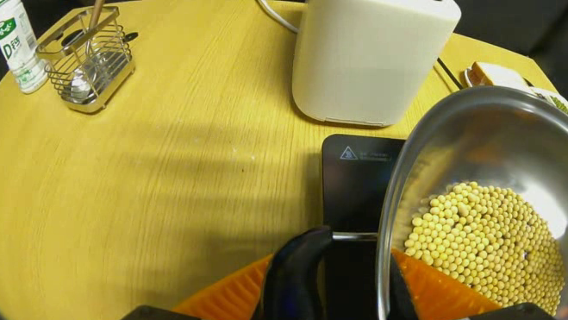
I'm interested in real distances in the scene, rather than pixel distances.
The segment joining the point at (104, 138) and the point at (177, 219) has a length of 5.5 in.
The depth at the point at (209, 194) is 9.7 in.
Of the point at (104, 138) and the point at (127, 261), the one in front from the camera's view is the point at (127, 261).
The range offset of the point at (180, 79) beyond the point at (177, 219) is 3.5 in.
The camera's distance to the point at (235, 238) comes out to 9.0 in.
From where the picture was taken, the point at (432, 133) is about 5.7 in away.
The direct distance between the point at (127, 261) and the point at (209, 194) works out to 4.3 in.
